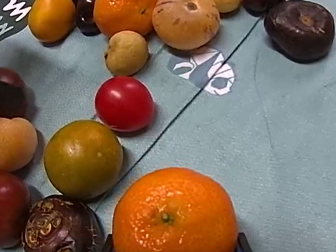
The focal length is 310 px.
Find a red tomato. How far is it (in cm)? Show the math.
Pixel: (125, 103)
Endpoints: (100, 86), (150, 123)
Apparent span = sqrt((150 - 100)^2 + (123 - 86)^2) = 62 px
Real span ≈ 3.3 cm
Distance = focal length * real span / apparent span = 310 * 3.3 / 62 = 16.5 cm
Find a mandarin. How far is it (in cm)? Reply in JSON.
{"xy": [175, 228], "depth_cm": 9.5}
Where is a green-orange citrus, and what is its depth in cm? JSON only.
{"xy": [83, 165], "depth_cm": 13.2}
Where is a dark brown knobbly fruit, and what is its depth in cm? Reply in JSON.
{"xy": [56, 235], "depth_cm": 13.2}
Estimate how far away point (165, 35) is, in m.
0.178
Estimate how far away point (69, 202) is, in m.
0.139
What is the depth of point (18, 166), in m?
0.155
